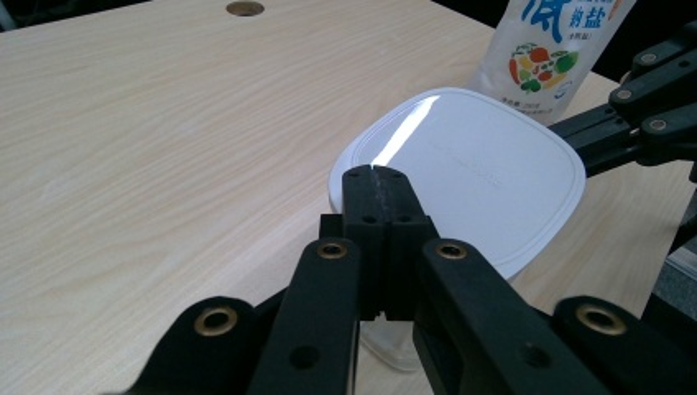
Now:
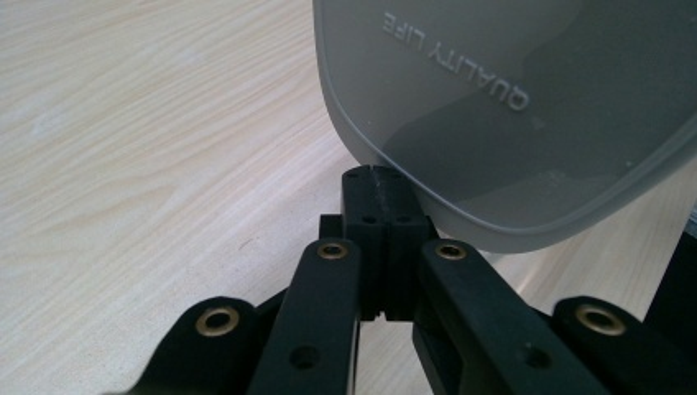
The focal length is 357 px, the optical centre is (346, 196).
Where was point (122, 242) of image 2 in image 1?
[112, 306]
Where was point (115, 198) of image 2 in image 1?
[111, 262]
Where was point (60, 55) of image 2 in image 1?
[74, 125]
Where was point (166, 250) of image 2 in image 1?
[153, 315]
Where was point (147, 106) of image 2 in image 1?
[148, 173]
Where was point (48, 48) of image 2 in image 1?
[65, 119]
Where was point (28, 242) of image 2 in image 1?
[24, 305]
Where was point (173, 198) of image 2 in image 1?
[164, 263]
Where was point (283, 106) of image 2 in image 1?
[273, 175]
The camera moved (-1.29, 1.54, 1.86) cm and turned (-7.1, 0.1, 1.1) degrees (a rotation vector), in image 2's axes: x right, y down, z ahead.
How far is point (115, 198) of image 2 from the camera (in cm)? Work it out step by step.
Same point in image 1: (111, 262)
Lens distortion: small
Corrected for the turn = (111, 262) rotated by (7.1, -0.1, -1.1) degrees = (115, 222)
Shift in y = 222 - 198 = 24 px
Pixels from centre = 222 - 196 = 26 px
Depth = (focal length · move down - pixels from centre · move ahead) / shift = (357 · 1.54 - 26 · 1.86) / 24 = (549.78 - 48.36) / 24 = 501.42 / 24 = 20.9 cm
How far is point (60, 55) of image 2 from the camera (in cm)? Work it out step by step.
Same point in image 1: (74, 125)
Lens distortion: small
Corrected for the turn = (74, 125) rotated by (7.1, -0.1, -1.1) degrees = (62, 83)
Shift in y = 83 - 55 = 28 px
Pixels from centre = 83 - 196 = -113 px
Depth = (focal length · move down - pixels from centre · move ahead) / shift = (357 · 1.54 - (-113) · 1.86) / 28 = (549.78 - (-210.18)) / 28 = 759.96 / 28 = 27.1 cm
